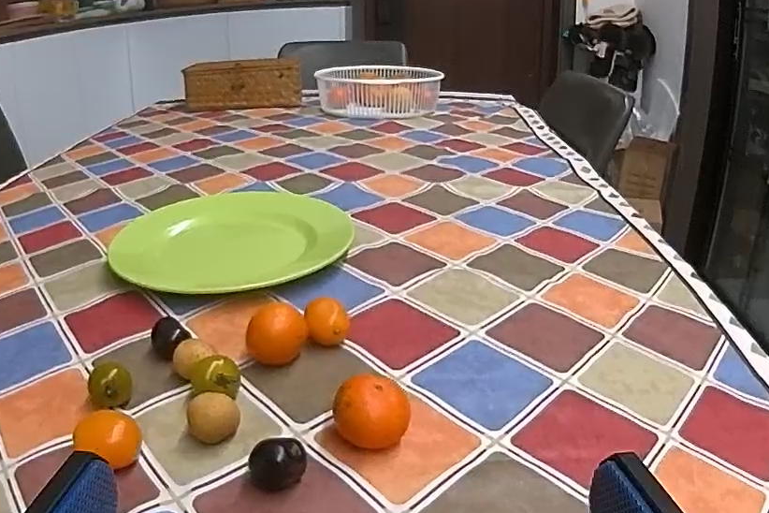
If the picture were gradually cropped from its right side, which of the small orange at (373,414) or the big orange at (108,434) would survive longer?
the big orange
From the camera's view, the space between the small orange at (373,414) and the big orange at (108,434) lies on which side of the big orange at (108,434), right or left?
right
